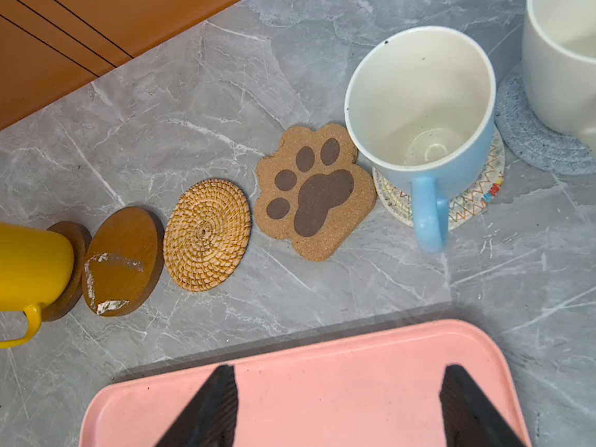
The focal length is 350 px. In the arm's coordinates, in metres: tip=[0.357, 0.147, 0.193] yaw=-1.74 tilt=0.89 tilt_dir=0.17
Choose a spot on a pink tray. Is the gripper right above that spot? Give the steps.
Pink tray: at (340, 436)
Going straight down, the gripper lands at: (437, 344)
Error right in the image ≈ -0.074 m
Error up in the image ≈ -0.058 m
Image right, in the arm's axes = (cos(yaw), sin(yaw)) = (cos(-1.74), sin(-1.74)) = (-0.168, -0.986)
Image up, in the arm's axes = (-sin(yaw), cos(yaw)) = (0.986, -0.168)
Move = error right × image right + error up × image up = -0.074 × (-0.168, -0.986) + (-0.058) × (0.986, -0.168) = (-0.045, 0.083) m
Target = tip + move = (0.357, 0.147) + (-0.045, 0.083) = (0.312, 0.230) m
Distance to move = √((-0.045)² + 0.083²) = 0.094 m
Lined up (within 0.02 m)? 0.094 ≥ 0.02, so no
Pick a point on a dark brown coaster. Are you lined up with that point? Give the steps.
Dark brown coaster: at (125, 262)
Going straight down, the gripper lands at: (437, 344)
Error right in the image ≈ -0.315 m
Error up in the image ≈ 0.071 m
Image right, in the arm's axes = (cos(yaw), sin(yaw)) = (cos(-1.74), sin(-1.74)) = (-0.168, -0.986)
Image up, in the arm's axes = (-sin(yaw), cos(yaw)) = (0.986, -0.168)
Move = error right × image right + error up × image up = -0.315 × (-0.168, -0.986) + 0.071 × (0.986, -0.168) = (0.123, 0.299) m
Target = tip + move = (0.357, 0.147) + (0.123, 0.299) = (0.480, 0.446) m
Distance to move = √(0.123² + 0.299²) = 0.323 m
Lined up (within 0.02 m)? 0.323 ≥ 0.02, so no
